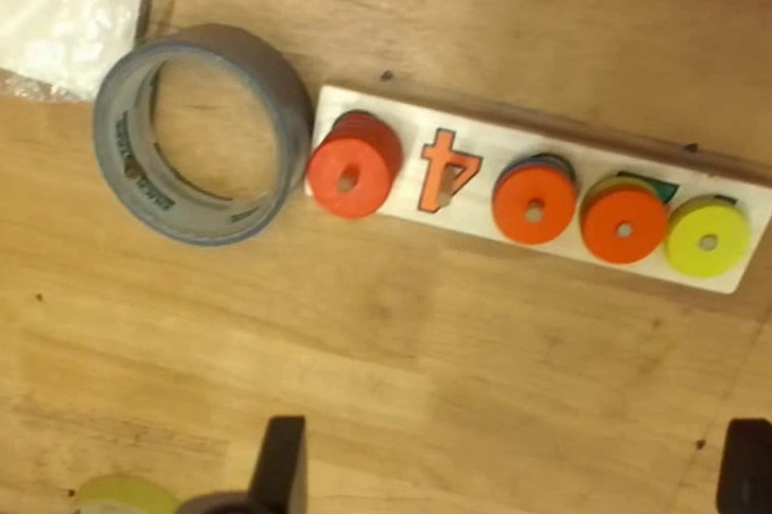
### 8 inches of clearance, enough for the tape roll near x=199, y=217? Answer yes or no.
Yes.

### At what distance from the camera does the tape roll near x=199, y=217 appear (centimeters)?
36.9

